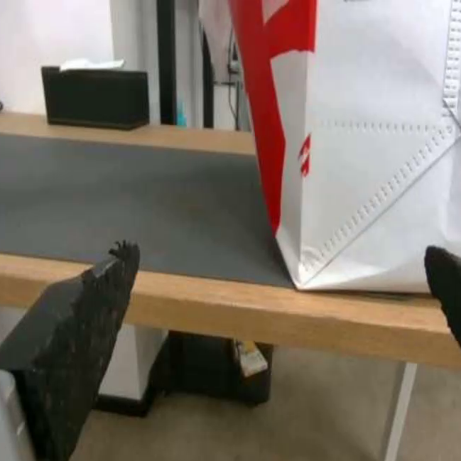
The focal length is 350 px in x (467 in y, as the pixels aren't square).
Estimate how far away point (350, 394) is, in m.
1.355
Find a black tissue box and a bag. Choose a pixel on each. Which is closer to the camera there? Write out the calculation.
Black tissue box: pixel (97, 98), depth ≈ 77.9 cm
Bag: pixel (419, 123), depth ≈ 25.0 cm
Comparison: 25.0 < 77.9
Closer: bag
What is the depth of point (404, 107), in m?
0.248
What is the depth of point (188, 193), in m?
0.469
